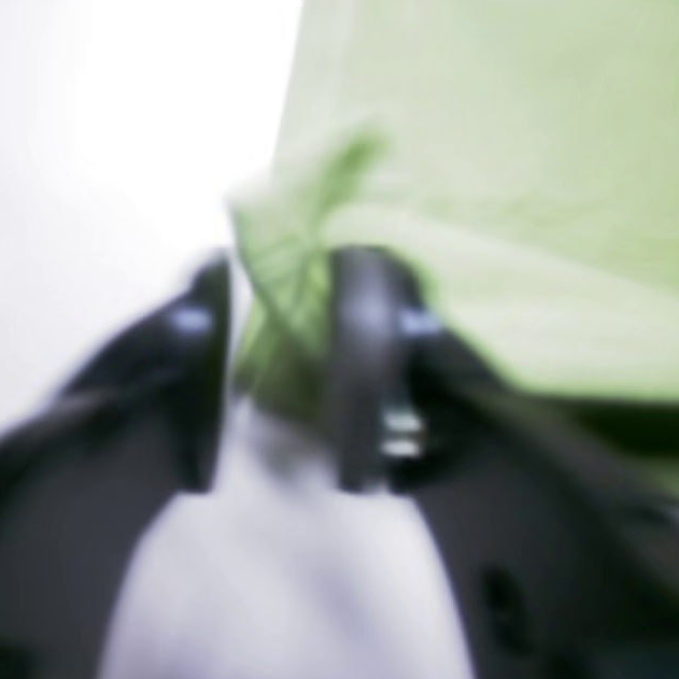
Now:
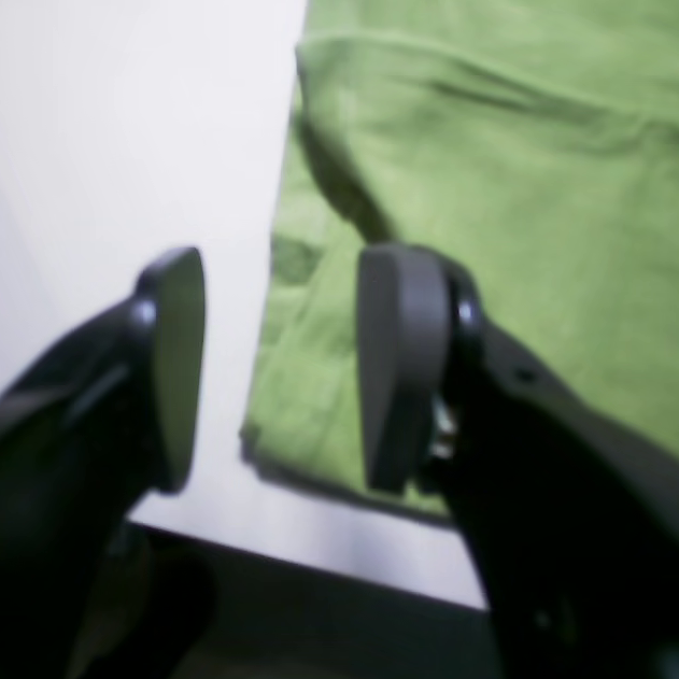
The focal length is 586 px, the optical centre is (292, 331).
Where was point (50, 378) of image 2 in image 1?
on the gripper
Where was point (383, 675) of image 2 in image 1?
out of view
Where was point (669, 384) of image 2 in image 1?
out of view
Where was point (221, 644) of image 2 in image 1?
out of view
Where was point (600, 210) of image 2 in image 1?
out of view
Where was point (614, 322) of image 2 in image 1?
out of view
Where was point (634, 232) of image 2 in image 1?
out of view
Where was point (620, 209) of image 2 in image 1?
out of view
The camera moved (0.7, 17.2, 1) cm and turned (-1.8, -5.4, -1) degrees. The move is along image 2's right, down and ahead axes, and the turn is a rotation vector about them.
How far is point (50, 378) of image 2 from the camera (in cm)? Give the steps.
Same point in image 1: it moves with the camera, so can't triangulate
Depth: about 8.2 cm
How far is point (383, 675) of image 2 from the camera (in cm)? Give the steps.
Same point in image 1: out of view, so can't triangulate
Depth: about 92.4 cm
